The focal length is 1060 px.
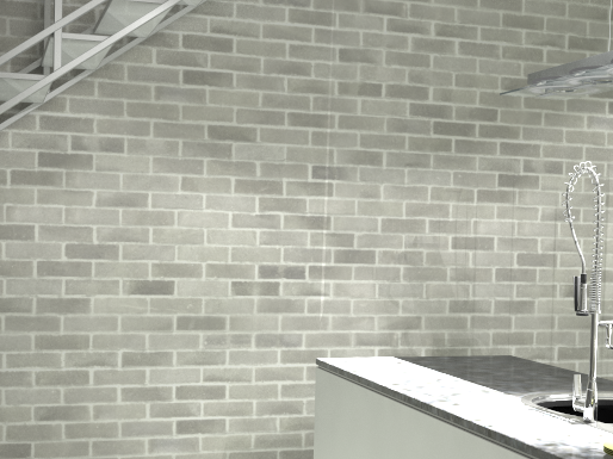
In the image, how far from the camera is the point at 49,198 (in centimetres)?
513

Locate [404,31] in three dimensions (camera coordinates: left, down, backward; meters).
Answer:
(-0.52, -1.05, -5.64)

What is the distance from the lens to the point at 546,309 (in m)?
5.89

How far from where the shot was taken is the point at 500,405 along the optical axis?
10.5ft

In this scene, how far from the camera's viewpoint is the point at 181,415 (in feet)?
17.4

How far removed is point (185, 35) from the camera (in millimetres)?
5311

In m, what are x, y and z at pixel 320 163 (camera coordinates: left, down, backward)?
(-0.07, -0.34, -5.51)

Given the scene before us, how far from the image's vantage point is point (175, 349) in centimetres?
530

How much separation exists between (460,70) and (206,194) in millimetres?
1550

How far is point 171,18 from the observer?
205 inches

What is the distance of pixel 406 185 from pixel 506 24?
1.06 metres

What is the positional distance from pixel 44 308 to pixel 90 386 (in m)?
0.44

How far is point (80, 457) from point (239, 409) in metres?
0.81

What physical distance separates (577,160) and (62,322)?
295 cm

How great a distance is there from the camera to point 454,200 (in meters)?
5.73

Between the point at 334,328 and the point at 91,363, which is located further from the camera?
the point at 334,328

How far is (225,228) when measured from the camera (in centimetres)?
537

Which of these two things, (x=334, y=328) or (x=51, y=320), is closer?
(x=51, y=320)

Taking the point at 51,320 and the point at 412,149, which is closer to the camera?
the point at 51,320

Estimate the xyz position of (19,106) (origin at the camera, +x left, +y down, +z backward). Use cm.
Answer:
(135, -58, -509)

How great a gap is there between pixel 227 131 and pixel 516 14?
1.76 meters
